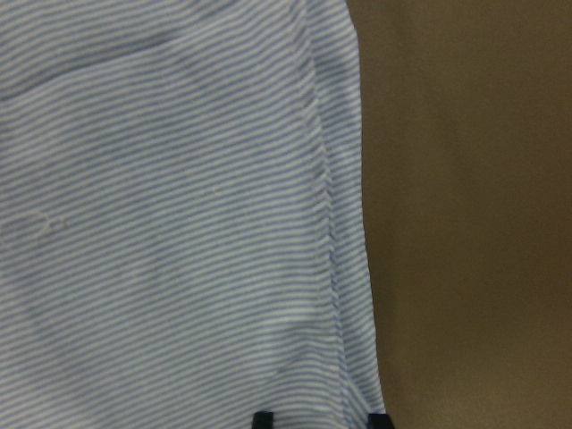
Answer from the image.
Q1. What's the camera's distance to point (259,61)?
A1. 13.2 centimetres.

Q2. Camera-to-point (280,116) range?
A2. 13.2 centimetres.

Q3. Estimate the camera's range to point (412,328).
A3. 14.9 centimetres.

Q4. What's the length of the vector from point (280,116) to point (424,149)?
A4. 5.4 centimetres.

